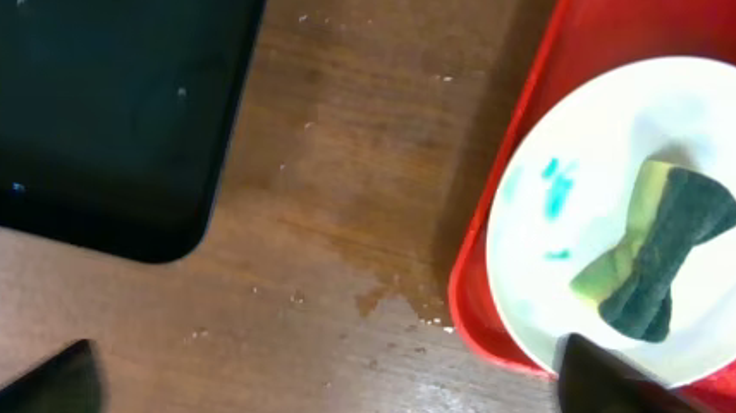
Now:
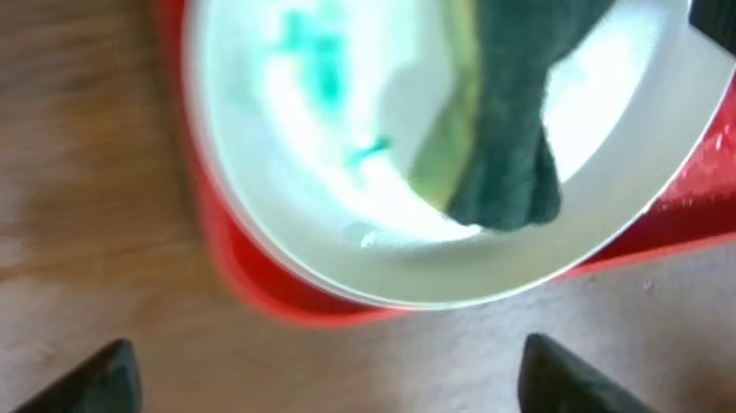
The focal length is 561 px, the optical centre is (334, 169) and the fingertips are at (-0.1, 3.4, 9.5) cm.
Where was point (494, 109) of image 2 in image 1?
[652, 256]
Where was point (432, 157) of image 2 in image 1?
[595, 273]
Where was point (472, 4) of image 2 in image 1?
[661, 193]
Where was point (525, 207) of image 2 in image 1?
[648, 324]
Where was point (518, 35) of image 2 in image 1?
[684, 218]
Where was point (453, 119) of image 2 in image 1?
[618, 255]
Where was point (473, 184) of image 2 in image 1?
[624, 295]
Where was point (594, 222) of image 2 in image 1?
[688, 362]
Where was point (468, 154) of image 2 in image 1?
[627, 276]
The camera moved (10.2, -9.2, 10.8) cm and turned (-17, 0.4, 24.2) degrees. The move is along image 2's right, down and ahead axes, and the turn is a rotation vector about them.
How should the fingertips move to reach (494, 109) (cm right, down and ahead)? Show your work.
Match in image 1: (652, 256)
Lens distortion: small
Corrected for the turn = (652, 256) rotated by (17, -0.4, -24.2) degrees = (630, -49)
Shift in y = -49 - 109 = -158 px
Pixels from centre = -49 - 169 = -218 px
Depth = (focal length × move down - pixels from centre × move ahead) / shift = (561 × (-9.2) - (-218) × 10.8) / (-158) = (-5161.2 - (-2354.4)) / (-158) = -2806.8 / (-158) = 17.8 cm
Right of the camera = (x - centre x) × depth / focal length = (494 - 334) × 17.8 / 561 = 5.1 cm
Down from the camera = (y - centre y) × depth / focal length = (109 - 169) × 17.8 / 561 = -1.9 cm
Offset = (right, down, depth) - fingertips = (5.1, -1.9, 17.8) - (-0.1, 3.4, 9.5) = (5.2, -5.3, 8.3) cm
Would the fingertips close on that exact spot? no
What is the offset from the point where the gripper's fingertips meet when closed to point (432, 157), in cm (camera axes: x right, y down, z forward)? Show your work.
Match in image 1: (595, 273)
Lens distortion: small
Corrected for the turn = (595, 273) rotated by (17, -0.4, -24.2) degrees = (580, -7)
Shift in y = -7 - 157 = -164 px
Pixels from centre = -7 - 169 = -176 px
Depth = (focal length × move down - pixels from centre × move ahead) / shift = (561 × (-9.2) - (-176) × 10.8) / (-164) = (-5161.2 - (-1900.8)) / (-164) = -3260.4 / (-164) = 19.9 cm
Right of the camera = (x - centre x) × depth / focal length = (432 - 334) × 19.9 / 561 = 3.5 cm
Down from the camera = (y - centre y) × depth / focal length = (157 - 169) × 19.9 / 561 = -0.4 cm
Offset = (right, down, depth) - fingertips = (3.5, -0.4, 19.9) - (-0.1, 3.4, 9.5) = (3.6, -3.8, 10.4) cm
Would the fingertips close on that exact spot? no
